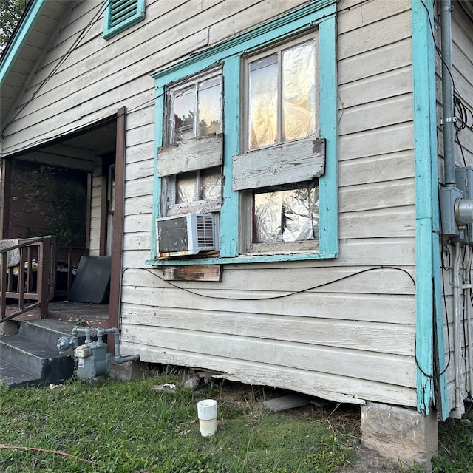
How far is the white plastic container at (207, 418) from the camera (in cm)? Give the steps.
Edge pixels: (206, 399), (209, 437)
True size ≈ 26.9 cm
Apparent size = √((209 − 206)² + (437 − 399)²) = 38 px
Focal length ≈ 440 px
Depth = focal length × true size / apparent size = 440 × 26.9 / 38 = 311.5 cm
